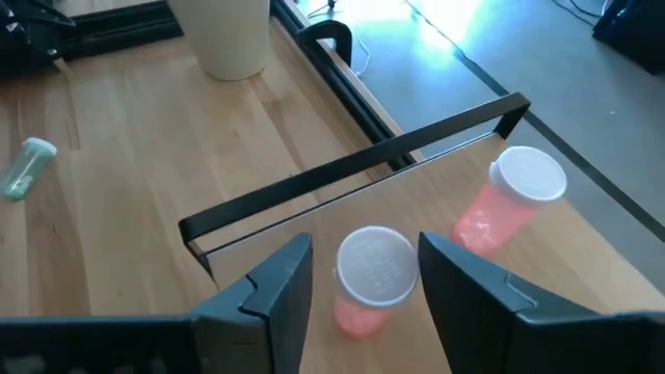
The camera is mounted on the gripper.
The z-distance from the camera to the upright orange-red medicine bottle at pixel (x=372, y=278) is 10.3cm.
